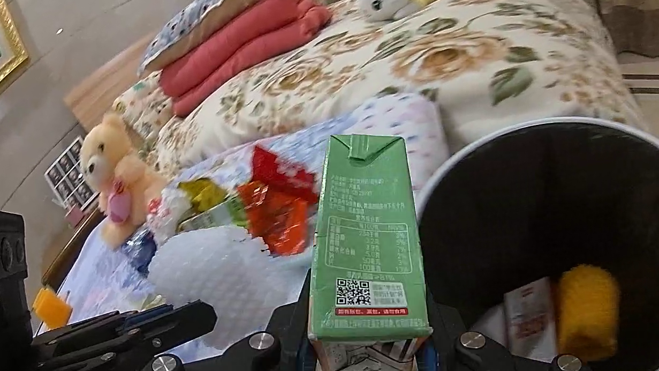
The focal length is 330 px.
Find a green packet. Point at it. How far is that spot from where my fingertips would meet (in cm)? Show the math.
Where the fingertips would meet: pixel (365, 284), depth ≈ 12.9 cm
Green packet: pixel (366, 298), depth ≈ 8.7 cm
Forward = object depth − fingertip depth = 8.7 − 12.9 = -4.2 cm
Right of the fingertips ≈ 0.0 cm
Down from the fingertips ≈ -0.8 cm
Straight-line distance = √(forward² + right² + down²) = √((-4.2)² + 0.0² + (-0.8)²) = 4.3 cm
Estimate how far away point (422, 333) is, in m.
0.081
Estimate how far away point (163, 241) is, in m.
0.336
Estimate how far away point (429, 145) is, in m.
0.344
